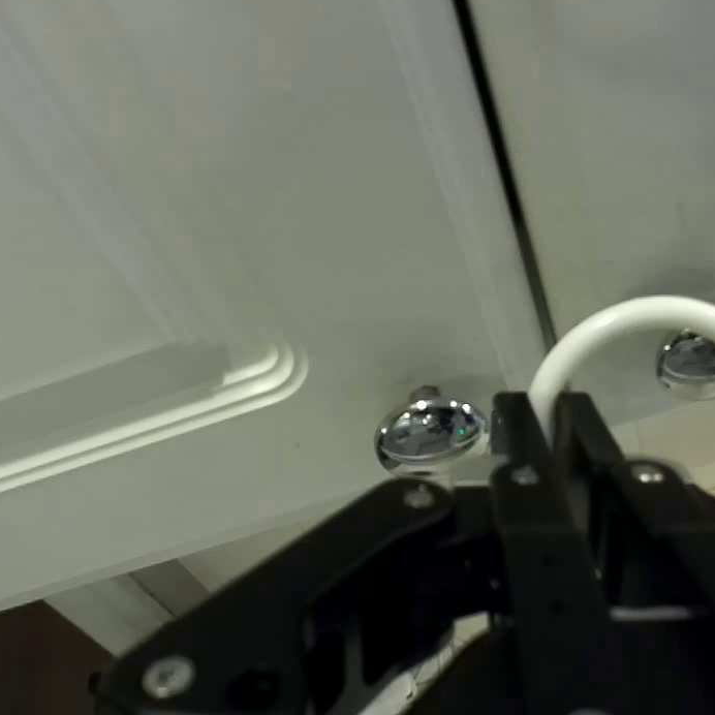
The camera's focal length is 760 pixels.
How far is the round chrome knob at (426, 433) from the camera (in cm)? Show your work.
Real size ≈ 2.8 cm
Edge pixels: (386, 468), (463, 402)
Size in pixels = √((463 − 386)² + (468 − 402)²) = 101 px
Depth = focal length × real size / size in pixels = 760 × 2.8 / 101 = 21.1 cm
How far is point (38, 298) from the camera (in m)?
0.178
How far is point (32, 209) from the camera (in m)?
0.163
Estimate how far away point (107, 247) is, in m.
0.171
